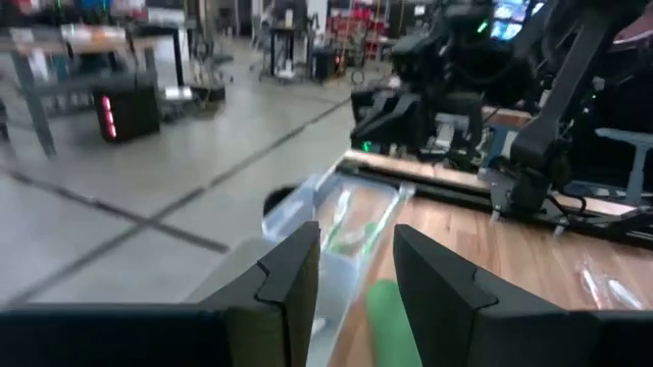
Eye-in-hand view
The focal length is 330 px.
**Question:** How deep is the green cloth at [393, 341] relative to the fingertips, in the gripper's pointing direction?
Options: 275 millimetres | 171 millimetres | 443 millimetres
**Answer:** 171 millimetres

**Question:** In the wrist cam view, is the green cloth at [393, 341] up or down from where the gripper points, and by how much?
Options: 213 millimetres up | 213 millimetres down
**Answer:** 213 millimetres down

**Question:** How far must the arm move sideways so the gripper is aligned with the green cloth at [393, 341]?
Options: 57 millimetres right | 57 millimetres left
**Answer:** 57 millimetres right

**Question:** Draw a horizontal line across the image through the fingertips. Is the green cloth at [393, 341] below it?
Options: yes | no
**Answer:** yes

